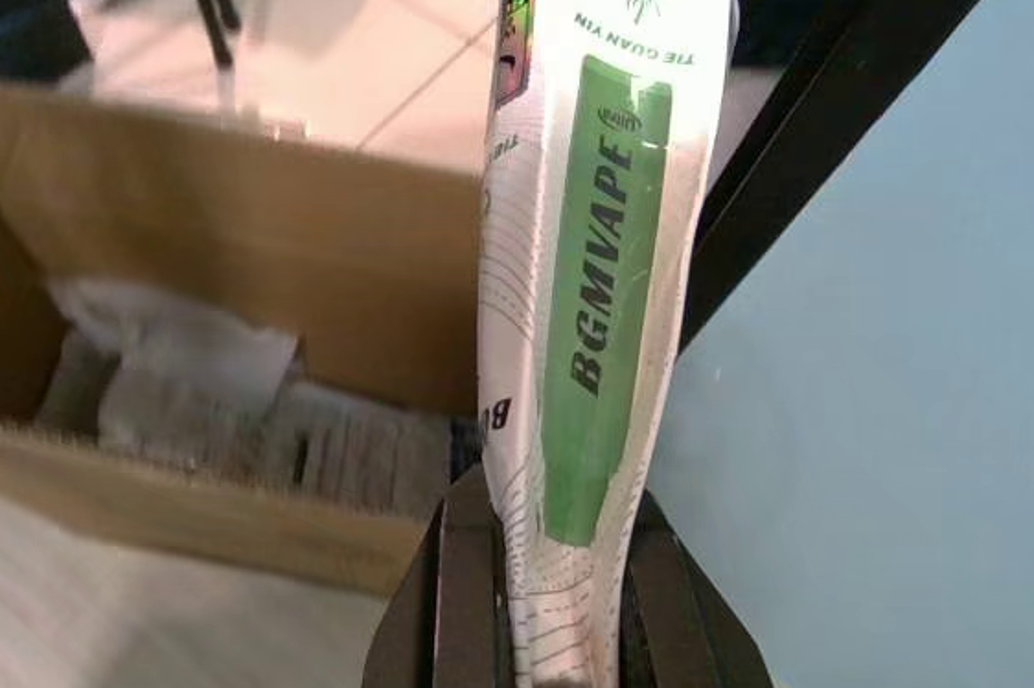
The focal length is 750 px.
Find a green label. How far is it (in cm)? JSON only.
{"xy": [624, 109], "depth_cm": 7.2}
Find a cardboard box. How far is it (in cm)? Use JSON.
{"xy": [15, 186], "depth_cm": 49.3}
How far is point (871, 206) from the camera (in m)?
0.243
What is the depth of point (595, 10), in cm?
7.6
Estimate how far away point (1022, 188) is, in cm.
21.4
